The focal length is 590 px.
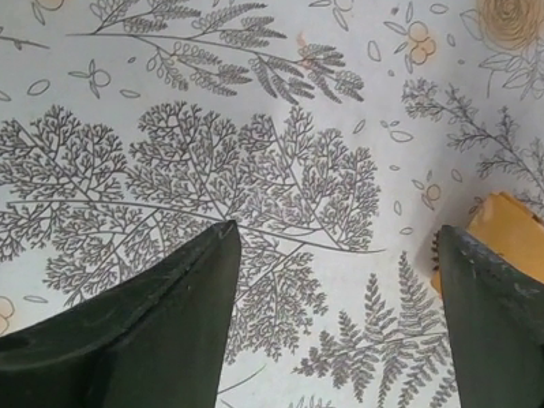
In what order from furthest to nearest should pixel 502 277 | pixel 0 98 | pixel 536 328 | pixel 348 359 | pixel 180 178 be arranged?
pixel 348 359, pixel 180 178, pixel 0 98, pixel 502 277, pixel 536 328

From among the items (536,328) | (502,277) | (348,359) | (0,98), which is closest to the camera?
(536,328)

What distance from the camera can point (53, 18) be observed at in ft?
0.66

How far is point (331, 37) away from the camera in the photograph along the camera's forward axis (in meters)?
0.23

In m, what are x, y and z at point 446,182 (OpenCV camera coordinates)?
(0.081, -0.010, 0.263)

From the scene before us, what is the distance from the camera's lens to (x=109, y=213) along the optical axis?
8.73 inches

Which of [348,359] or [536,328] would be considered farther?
[348,359]

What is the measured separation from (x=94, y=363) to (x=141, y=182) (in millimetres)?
156

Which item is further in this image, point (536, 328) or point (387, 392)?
point (387, 392)

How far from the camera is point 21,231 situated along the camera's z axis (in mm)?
214

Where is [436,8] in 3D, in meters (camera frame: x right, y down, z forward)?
(0.071, -0.084, 0.242)

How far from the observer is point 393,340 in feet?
0.90

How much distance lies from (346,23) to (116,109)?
0.10 metres

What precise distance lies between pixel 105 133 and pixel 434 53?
139 mm

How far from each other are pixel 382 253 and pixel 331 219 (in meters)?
0.03

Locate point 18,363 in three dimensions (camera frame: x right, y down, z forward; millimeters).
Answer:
(-26, 16, 65)

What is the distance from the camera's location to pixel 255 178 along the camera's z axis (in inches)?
9.26

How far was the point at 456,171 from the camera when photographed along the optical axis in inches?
10.36

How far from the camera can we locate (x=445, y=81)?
251mm

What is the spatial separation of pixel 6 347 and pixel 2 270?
14.7cm

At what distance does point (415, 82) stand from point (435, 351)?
0.427ft

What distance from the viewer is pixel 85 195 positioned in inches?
8.57

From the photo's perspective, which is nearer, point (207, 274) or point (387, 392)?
point (207, 274)
